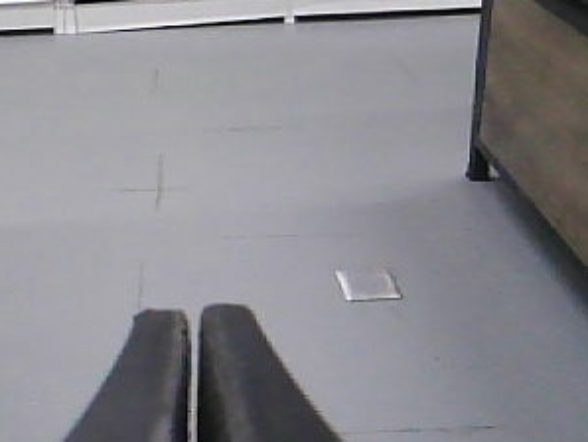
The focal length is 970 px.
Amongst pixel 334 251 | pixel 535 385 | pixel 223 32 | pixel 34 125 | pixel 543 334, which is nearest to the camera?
pixel 535 385

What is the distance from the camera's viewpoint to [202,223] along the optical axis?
2.282 metres

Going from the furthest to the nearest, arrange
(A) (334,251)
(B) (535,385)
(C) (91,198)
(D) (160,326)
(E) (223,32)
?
(E) (223,32) → (C) (91,198) → (A) (334,251) → (B) (535,385) → (D) (160,326)

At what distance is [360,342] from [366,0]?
7.622 ft

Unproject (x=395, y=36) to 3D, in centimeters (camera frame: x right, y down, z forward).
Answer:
(38.1, -69.8, 369.8)

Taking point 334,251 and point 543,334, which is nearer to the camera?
point 543,334

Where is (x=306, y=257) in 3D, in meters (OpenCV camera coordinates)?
(0.026, 0.078, 2.139)

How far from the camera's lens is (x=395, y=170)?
2.557m

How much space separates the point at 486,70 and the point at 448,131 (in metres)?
0.476

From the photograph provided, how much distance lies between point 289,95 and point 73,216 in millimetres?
1010

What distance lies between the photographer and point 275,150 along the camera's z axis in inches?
105.65

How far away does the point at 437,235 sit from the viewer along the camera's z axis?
223.3 cm

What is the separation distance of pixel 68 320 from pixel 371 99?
145.6cm

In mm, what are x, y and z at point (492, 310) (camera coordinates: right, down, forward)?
(376, 169, 1957)

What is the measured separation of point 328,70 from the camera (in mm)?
3341

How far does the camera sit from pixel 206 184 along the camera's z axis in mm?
2486

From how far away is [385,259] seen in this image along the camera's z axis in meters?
2.140

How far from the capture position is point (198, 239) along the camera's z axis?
2.211 metres

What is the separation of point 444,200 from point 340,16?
1726mm

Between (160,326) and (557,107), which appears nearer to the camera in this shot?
(160,326)

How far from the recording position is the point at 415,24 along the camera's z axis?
12.578 feet

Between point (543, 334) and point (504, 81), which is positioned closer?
point (543, 334)

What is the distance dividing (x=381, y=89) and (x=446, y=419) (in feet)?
5.461
